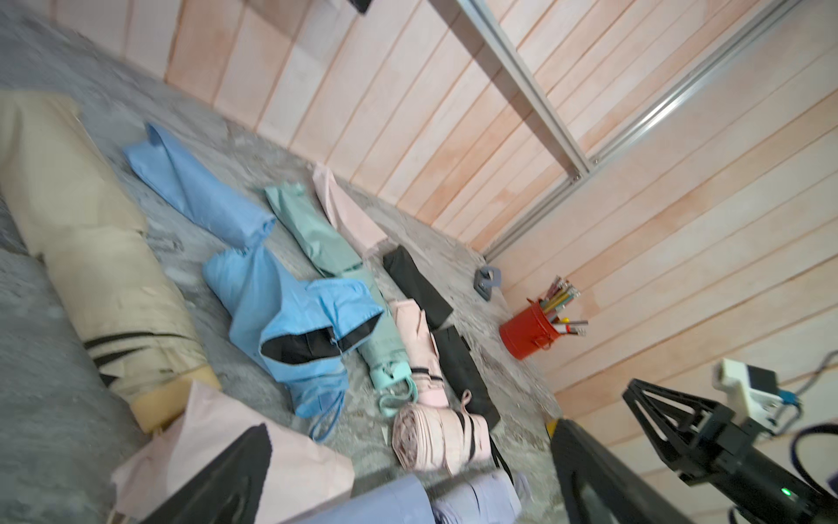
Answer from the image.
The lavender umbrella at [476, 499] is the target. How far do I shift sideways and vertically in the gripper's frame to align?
right: 72 mm, then down: 270 mm

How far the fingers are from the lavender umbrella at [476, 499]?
approximately 304 mm

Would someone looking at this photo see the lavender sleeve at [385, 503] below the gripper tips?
yes

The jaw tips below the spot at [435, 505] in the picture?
no

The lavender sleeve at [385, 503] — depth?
approximately 266 mm

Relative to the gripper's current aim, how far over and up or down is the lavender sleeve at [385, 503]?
left: 24 mm, then down: 210 mm

